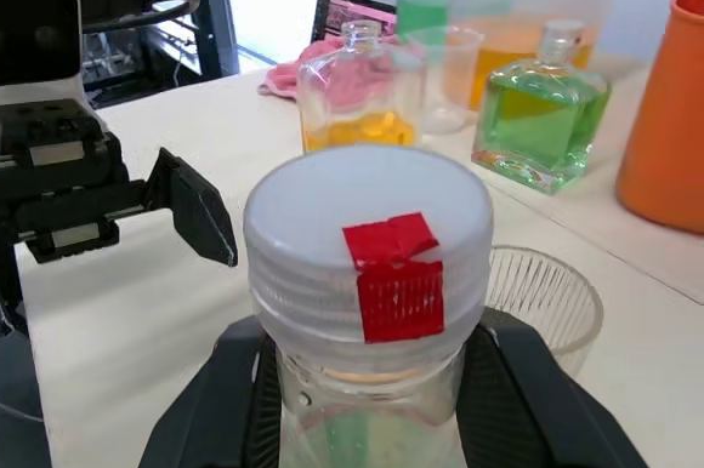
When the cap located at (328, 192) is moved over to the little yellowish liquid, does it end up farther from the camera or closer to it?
Farther.

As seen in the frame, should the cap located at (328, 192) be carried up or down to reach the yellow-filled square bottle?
Up.

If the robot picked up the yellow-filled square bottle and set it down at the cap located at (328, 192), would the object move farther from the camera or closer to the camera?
Closer.

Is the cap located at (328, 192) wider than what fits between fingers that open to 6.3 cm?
No.

